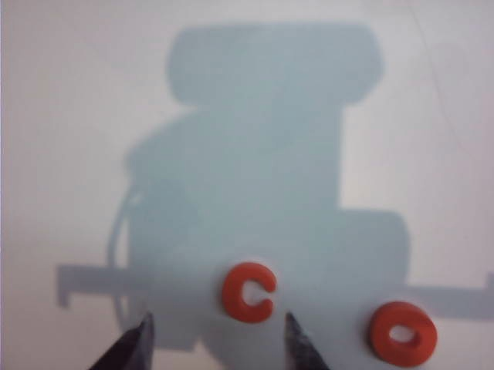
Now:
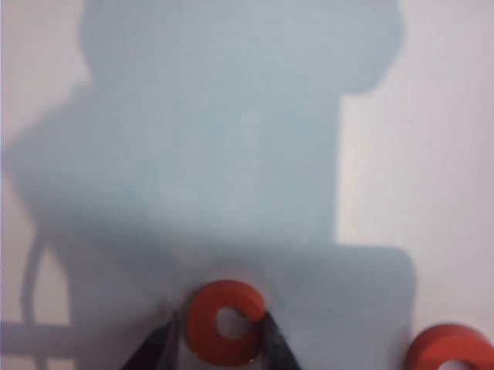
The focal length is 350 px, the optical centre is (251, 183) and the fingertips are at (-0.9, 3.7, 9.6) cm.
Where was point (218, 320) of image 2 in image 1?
[243, 290]
